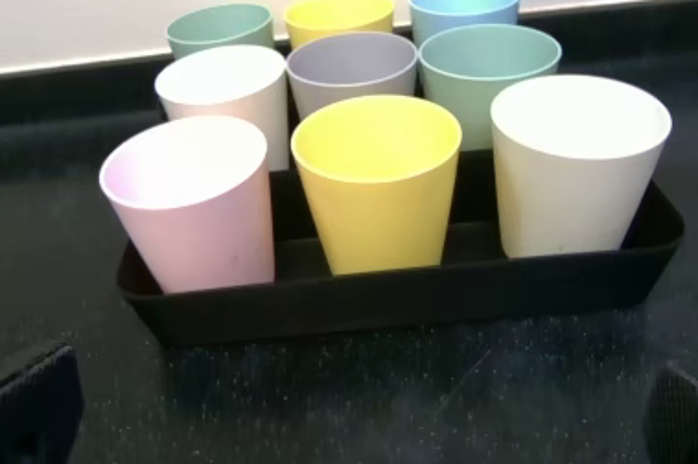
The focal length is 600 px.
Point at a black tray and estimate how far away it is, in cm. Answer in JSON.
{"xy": [485, 286], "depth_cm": 26.9}
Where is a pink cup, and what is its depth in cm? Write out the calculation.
Pixel: (183, 175)
Opposite edges: (178, 120), (196, 289)
Apparent size = sqrt((196 - 178)^2 + (289 - 120)^2) = 170 px
Actual size ≈ 8.2 cm
Depth = focal length * actual size / apparent size = 600 * 8.2 / 170 = 28.9 cm
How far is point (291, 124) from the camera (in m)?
0.372
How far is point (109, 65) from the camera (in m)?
0.483
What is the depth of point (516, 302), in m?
0.277
